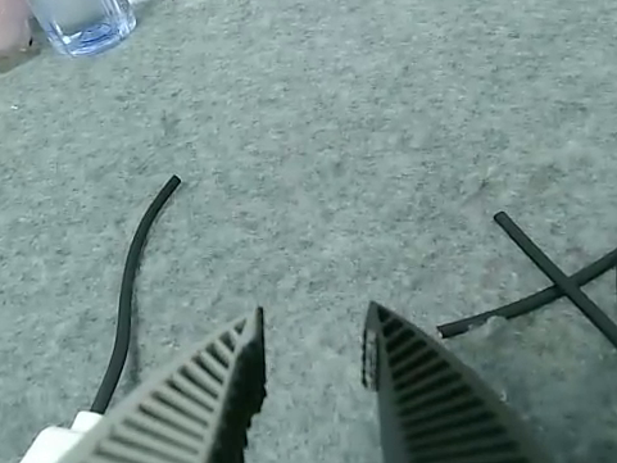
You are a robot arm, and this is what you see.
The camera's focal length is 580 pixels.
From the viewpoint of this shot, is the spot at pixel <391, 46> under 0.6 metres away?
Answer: Yes
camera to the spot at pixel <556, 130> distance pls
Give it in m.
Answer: 0.272 metres
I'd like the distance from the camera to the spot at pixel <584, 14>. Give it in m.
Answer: 0.329 metres
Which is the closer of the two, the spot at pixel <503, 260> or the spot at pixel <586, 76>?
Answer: The spot at pixel <503, 260>
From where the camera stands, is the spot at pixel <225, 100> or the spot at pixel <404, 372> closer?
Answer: The spot at pixel <404, 372>
